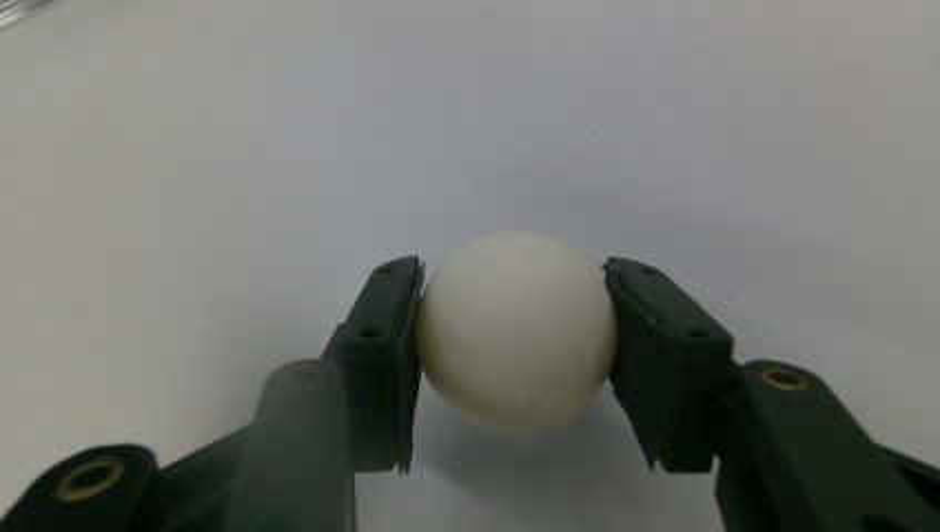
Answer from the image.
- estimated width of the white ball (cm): 3
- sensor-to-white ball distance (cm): 8
